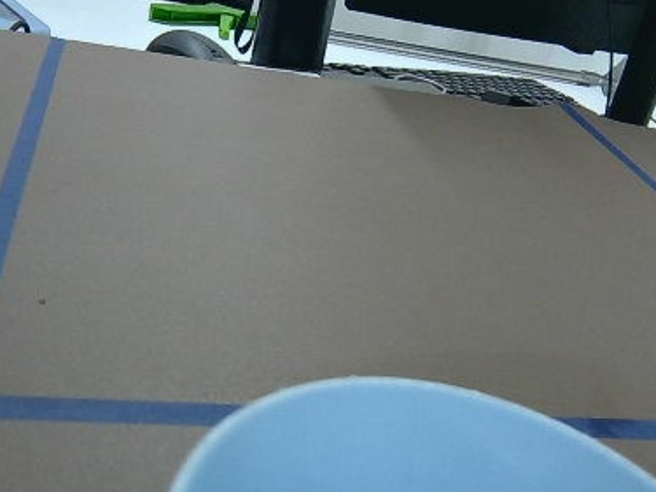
Query: From the viewpoint of this shot, is the spot at pixel (x=604, y=184) under 1m away? (yes/no)
Result: yes
Query: Which is at a greater distance from the camera, the spot at pixel (x=527, y=312) or the spot at pixel (x=97, y=372)?
Result: the spot at pixel (x=527, y=312)
Query: Depth reading at the spot at pixel (x=135, y=128)?
Result: 0.443m
Query: In terms of depth, which comes first from the camera: the spot at pixel (x=23, y=347) or the spot at pixel (x=83, y=156)?
Result: the spot at pixel (x=23, y=347)
Query: Check whether the distance from the camera to the spot at pixel (x=303, y=354) is below 0.1m. (yes/no)
Result: no
Query: What's the spatial distance between the spot at pixel (x=303, y=354) and the spot at pixel (x=604, y=184)?
Result: 0.321m
Query: Q: distance between the spot at pixel (x=135, y=128) and the spot at pixel (x=97, y=372)?
Result: 0.222m
